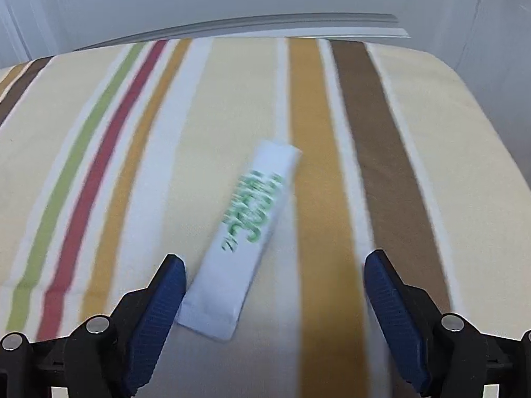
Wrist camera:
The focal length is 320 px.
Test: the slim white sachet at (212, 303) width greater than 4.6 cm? no
